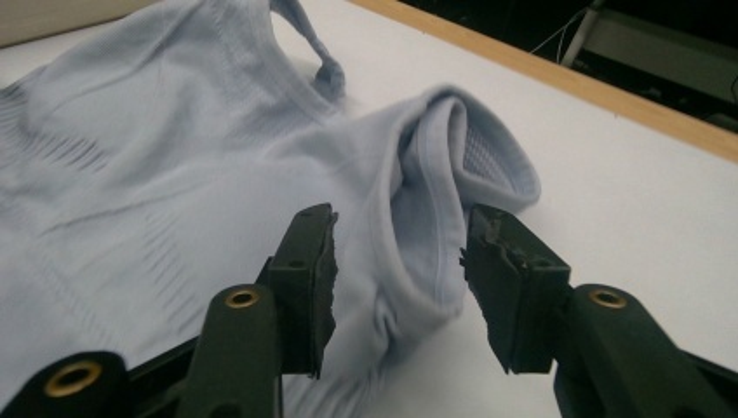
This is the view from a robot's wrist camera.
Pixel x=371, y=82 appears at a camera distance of 31.9 cm.
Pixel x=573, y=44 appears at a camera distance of 143.3 cm.
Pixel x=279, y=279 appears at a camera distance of 7.1 cm.
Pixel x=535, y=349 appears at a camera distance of 7.5 cm.
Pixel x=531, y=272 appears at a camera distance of 7.1 cm.
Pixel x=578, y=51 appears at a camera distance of 146.3 cm.
